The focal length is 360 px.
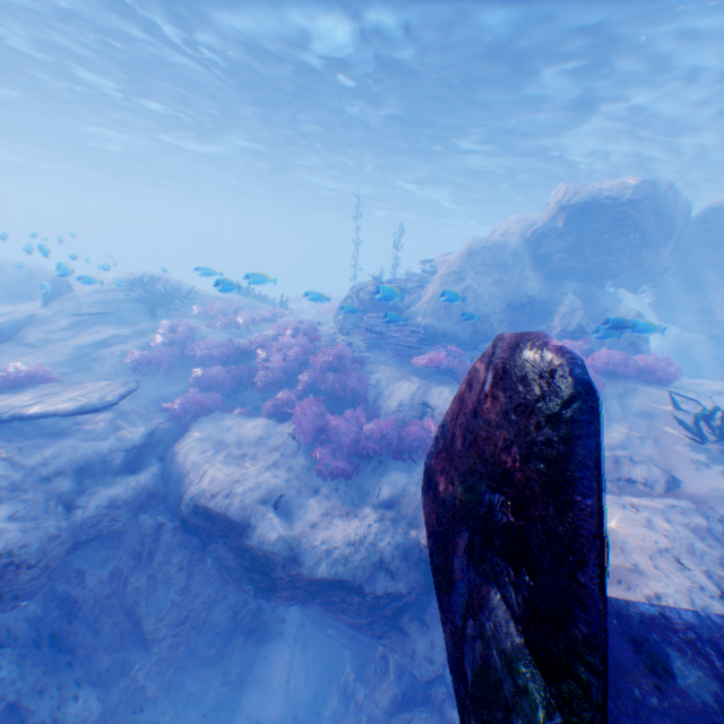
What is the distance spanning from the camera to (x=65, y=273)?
29.9ft

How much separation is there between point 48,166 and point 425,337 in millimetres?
50417

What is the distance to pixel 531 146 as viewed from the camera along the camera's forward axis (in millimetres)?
21000

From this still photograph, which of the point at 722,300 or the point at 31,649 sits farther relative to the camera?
the point at 722,300

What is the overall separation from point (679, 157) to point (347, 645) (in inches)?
1115

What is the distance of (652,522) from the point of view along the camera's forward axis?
17.5ft

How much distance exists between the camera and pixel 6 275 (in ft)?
62.0

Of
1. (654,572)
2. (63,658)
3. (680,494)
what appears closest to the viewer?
(654,572)

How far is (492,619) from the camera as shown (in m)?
1.80

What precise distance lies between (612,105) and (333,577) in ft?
69.9

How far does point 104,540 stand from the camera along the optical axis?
7246 millimetres

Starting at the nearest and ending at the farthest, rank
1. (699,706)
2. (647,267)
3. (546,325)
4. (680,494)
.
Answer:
1. (699,706)
2. (680,494)
3. (546,325)
4. (647,267)

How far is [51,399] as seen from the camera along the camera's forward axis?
809cm

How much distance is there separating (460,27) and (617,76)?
6.67m

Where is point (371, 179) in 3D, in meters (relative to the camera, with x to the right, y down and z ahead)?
(0.82, -15.61, 30.92)

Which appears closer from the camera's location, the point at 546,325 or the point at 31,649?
the point at 31,649

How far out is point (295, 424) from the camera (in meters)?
9.42

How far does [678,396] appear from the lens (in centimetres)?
920

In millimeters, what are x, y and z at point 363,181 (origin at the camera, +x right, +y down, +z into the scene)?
(149, -15880, 31859)

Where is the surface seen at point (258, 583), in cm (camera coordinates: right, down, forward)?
(-207, 442, 723)

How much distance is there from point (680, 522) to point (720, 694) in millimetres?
4983

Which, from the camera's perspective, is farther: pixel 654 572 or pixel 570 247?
pixel 570 247

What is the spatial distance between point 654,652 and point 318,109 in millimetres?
23392
